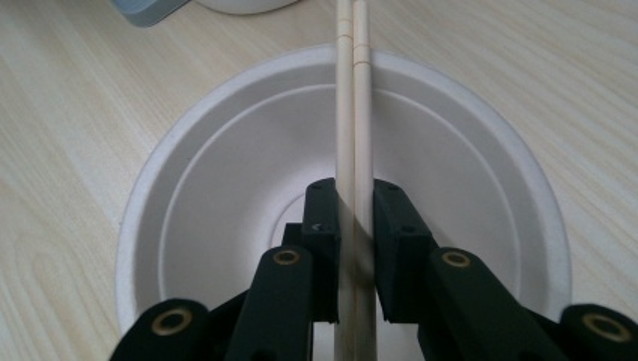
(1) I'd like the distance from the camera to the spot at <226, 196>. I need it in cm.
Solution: 12.6 cm
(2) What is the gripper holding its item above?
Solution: It is holding it above a round white bowl.
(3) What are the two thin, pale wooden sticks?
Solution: A pair of chopsticks
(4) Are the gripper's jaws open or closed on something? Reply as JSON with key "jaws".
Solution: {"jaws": "closed on something"}
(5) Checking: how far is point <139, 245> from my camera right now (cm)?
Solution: 10.1 cm
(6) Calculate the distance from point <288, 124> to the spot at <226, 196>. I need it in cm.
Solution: 3.6 cm
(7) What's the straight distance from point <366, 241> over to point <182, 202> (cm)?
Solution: 6.6 cm
